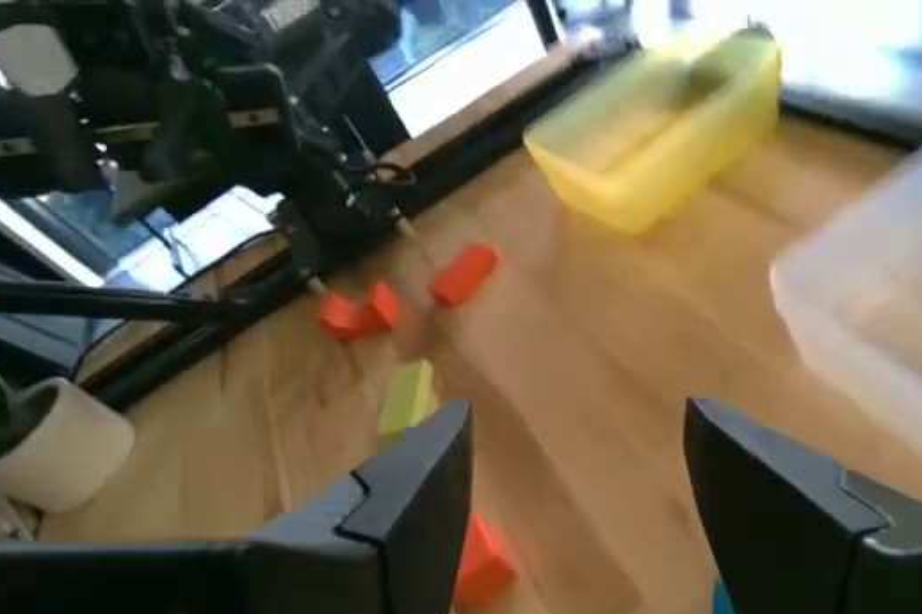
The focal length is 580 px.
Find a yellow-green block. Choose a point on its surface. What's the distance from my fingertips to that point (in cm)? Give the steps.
Where the fingertips would meet: pixel (584, 421), depth ≈ 10.9 cm
Yellow-green block: pixel (410, 401), depth ≈ 40.9 cm
Forward = object depth - fingertip depth = 40.9 - 10.9 = 30.0 cm
Right of the fingertips ≈ -9.4 cm
Down from the fingertips ≈ 3.7 cm
Straight-line distance = √(forward² + right² + down²) = √(30.0² + (-9.4)² + 3.7²) = 31.7 cm
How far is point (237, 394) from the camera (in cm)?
52.7
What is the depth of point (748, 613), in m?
0.082
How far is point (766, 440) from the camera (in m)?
0.085
